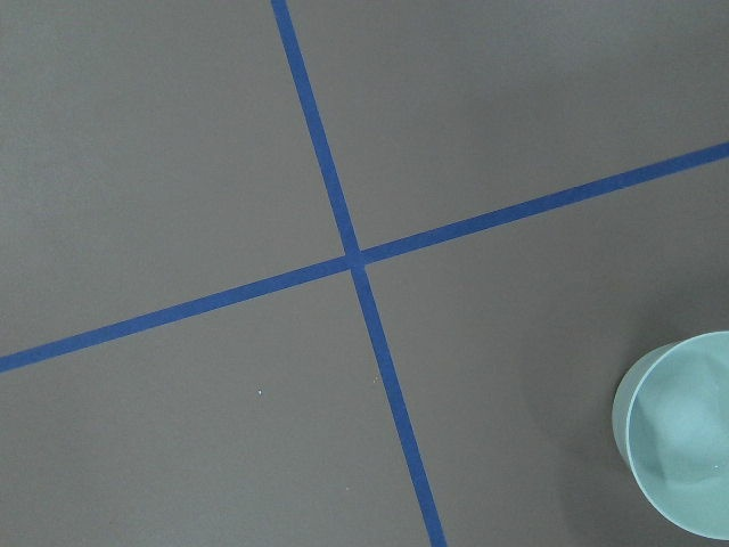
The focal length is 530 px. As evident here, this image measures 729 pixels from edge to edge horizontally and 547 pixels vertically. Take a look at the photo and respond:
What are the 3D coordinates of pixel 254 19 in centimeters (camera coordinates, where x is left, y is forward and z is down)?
(7.6, 36.5, -17.7)

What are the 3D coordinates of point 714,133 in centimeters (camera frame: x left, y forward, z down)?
(-23.8, 35.8, -9.7)

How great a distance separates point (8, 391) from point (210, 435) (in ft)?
0.472

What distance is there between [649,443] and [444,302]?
0.542ft

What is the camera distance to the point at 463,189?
1.184 ft

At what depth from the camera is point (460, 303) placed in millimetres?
360

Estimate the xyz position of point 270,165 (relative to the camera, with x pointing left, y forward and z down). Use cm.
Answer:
(6.5, 36.3, -7.6)

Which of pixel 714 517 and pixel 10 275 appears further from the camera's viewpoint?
pixel 10 275

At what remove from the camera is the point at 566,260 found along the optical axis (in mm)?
359

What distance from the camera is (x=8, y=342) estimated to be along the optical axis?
36.5cm

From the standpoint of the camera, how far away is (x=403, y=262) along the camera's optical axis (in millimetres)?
361

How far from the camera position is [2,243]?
366mm

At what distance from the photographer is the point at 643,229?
35.8 cm

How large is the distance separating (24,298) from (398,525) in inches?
11.84

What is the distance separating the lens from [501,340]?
0.359 meters

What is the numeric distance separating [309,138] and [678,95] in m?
0.253

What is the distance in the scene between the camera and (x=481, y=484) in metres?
0.358

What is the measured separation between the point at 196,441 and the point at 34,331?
0.446 feet

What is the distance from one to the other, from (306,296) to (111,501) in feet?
0.639
